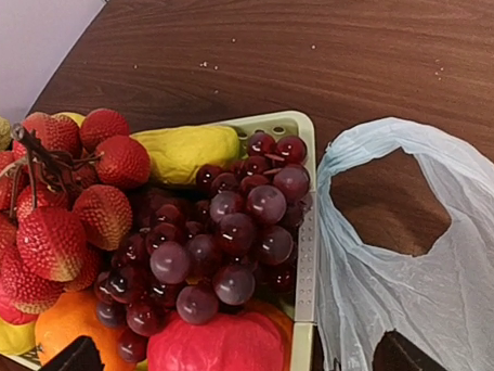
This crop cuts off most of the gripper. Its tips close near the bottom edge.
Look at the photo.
Q1. Camera view: the plastic bag at pixel <465, 263> left or right of the gripper?
A. left B. right
A1. B

Q2. From the tips of the fingers, how far forward along the approach axis is the plastic bag at pixel <465, 263>?
A. 7.8 cm B. 14.0 cm C. 2.4 cm D. 4.3 cm
A2. A

